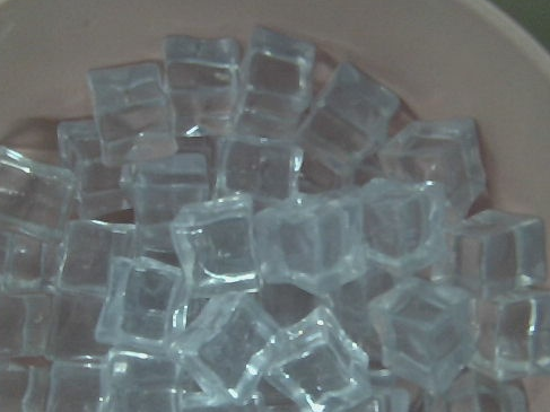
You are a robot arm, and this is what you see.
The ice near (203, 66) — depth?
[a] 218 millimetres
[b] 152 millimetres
[b]

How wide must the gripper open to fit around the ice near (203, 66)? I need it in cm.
2.1 centimetres

